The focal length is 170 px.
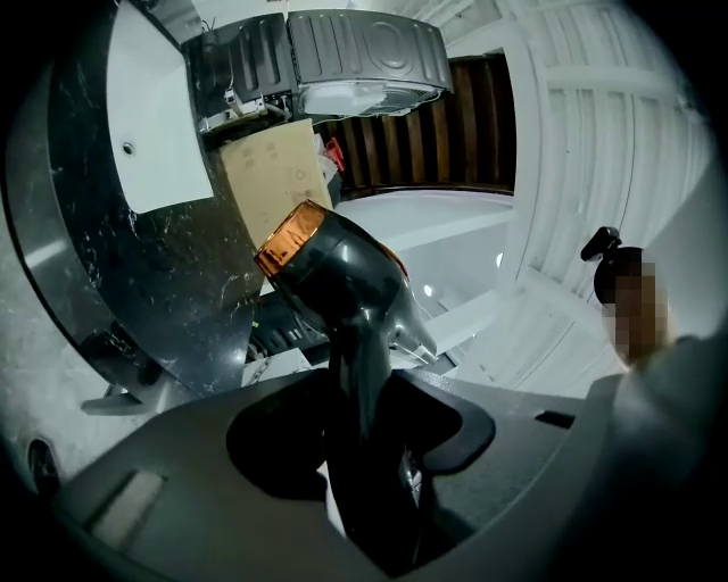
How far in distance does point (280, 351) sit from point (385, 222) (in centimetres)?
123.6

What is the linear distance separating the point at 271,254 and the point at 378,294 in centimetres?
6.5

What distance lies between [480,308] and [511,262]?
537 mm

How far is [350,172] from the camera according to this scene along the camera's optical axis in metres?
2.070

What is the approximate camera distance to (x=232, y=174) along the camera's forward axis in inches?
15.50

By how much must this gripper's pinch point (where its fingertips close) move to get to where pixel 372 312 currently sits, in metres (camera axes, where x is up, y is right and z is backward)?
(0.038, -0.002, 0.008)

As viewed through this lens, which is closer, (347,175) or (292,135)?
(292,135)

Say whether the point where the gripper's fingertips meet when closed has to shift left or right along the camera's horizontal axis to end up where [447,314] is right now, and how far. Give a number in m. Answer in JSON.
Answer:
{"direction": "right", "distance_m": 0.789}

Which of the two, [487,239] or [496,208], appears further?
[487,239]

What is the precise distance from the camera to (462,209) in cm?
121.4

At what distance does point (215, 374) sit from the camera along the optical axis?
0.615 ft

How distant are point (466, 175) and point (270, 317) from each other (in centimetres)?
206.1

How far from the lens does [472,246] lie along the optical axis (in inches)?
91.18

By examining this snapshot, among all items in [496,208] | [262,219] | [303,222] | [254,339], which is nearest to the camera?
[303,222]

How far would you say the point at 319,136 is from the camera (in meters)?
0.588

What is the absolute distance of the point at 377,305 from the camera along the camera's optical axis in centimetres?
10.2

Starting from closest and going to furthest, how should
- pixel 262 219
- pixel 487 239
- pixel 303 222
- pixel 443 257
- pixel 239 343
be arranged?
pixel 303 222
pixel 239 343
pixel 262 219
pixel 487 239
pixel 443 257

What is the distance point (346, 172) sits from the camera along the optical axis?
2164mm

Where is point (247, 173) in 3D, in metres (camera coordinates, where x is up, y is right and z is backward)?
(0.344, -0.349, -0.405)

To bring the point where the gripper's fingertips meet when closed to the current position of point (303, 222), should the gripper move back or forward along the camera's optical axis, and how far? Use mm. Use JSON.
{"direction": "back", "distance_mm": 23}

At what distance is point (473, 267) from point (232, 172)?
9.756ft

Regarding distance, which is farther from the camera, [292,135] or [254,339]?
[254,339]

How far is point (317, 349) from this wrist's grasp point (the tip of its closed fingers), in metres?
1.424

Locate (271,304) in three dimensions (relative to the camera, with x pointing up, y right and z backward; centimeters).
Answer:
(-11.1, -57.9, -100.8)

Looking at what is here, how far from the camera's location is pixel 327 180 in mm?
730

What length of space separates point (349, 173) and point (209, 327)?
2522 mm

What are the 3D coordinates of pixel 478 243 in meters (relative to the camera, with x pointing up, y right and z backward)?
(0.626, 1.683, -2.193)
